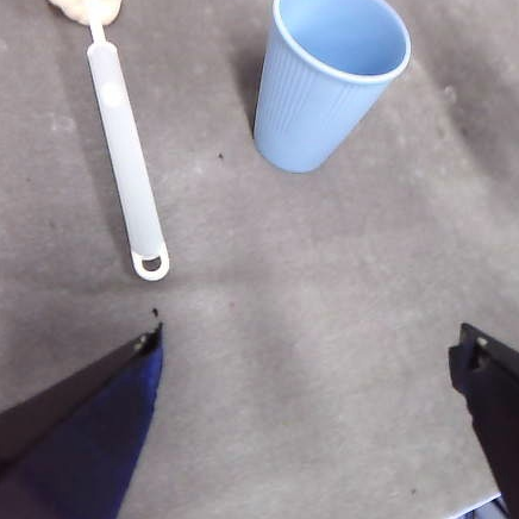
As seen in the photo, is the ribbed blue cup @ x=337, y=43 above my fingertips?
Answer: Yes.
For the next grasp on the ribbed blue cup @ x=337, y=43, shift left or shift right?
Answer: Right.
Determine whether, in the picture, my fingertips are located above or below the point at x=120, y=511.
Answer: Above.
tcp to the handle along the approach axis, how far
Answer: Approx. 0.202 meters.
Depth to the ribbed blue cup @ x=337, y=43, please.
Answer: Approx. 0.354 meters.
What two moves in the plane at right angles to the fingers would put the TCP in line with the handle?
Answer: 0.108 meters to the left, then 0.001 meters up.
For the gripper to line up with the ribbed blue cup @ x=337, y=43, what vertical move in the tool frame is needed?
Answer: 0.065 meters up.
